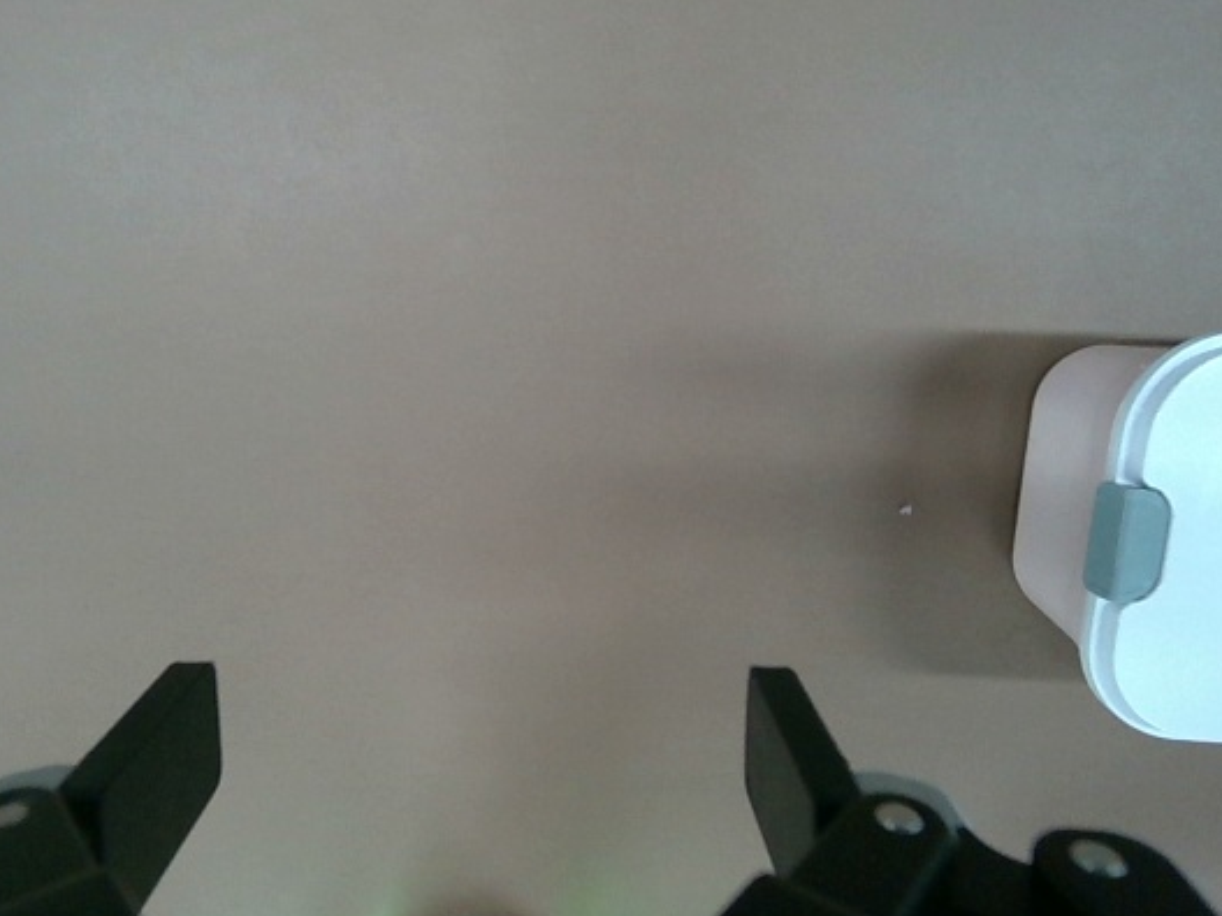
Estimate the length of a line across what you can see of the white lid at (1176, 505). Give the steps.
Real size ~ 22.5 cm
Endpoints: (1176, 349), (1176, 736)
Apparent size = 736 - 349 = 387 px
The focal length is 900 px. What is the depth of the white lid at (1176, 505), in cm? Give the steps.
Depth = focal length * real size / apparent size = 900 * 22.5 / 387 = 52.3 cm
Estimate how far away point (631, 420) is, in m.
0.637
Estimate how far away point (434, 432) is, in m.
0.638
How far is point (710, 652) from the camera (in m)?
0.665
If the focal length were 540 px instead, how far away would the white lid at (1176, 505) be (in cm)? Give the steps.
Depth = focal length * real size / apparent size = 540 * 22.5 / 387 = 31.4 cm
